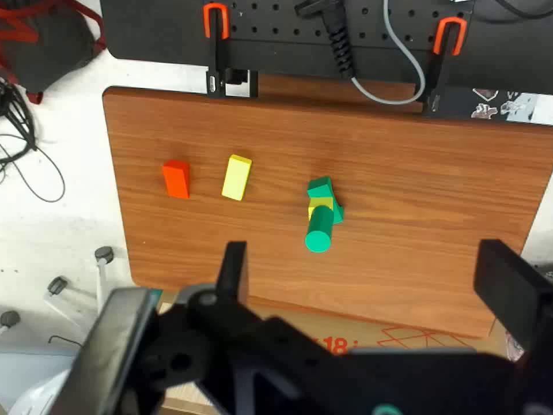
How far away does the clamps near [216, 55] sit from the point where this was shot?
51.2 cm
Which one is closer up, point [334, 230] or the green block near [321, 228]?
The green block near [321, 228]
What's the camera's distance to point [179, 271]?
72.0 cm
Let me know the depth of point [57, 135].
165.9 cm
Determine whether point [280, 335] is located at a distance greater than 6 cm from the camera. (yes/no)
Yes
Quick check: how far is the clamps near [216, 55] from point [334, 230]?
28.4 cm
